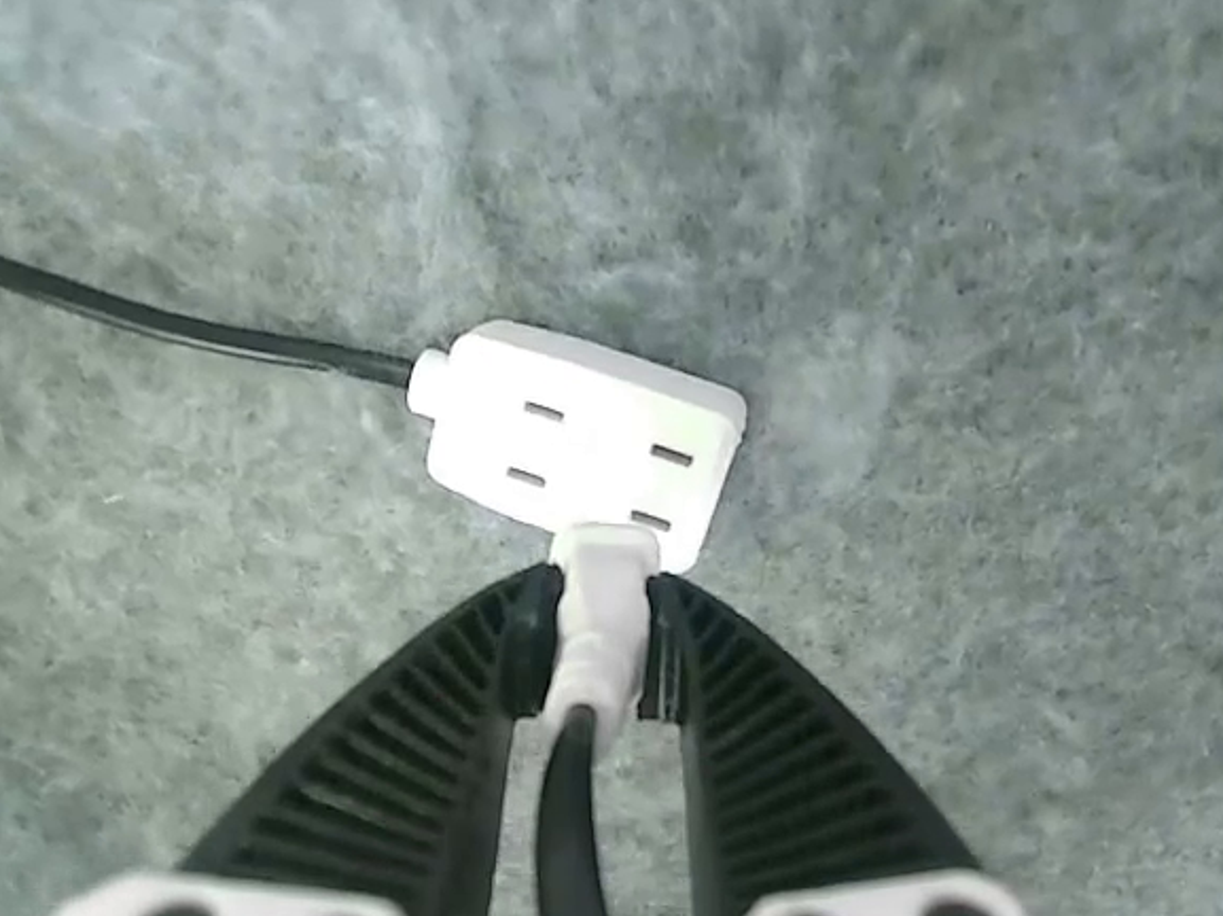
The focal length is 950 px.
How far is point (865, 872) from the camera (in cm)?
8.0
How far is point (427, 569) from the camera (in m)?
0.189
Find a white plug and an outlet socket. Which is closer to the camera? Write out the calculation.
White plug: pixel (603, 590), depth ≈ 12.1 cm
Outlet socket: pixel (581, 442), depth ≈ 15.6 cm
Comparison: 12.1 < 15.6
Closer to the camera: white plug
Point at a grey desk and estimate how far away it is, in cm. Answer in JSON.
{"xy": [1029, 259], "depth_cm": 16.3}
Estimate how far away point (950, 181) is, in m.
0.160
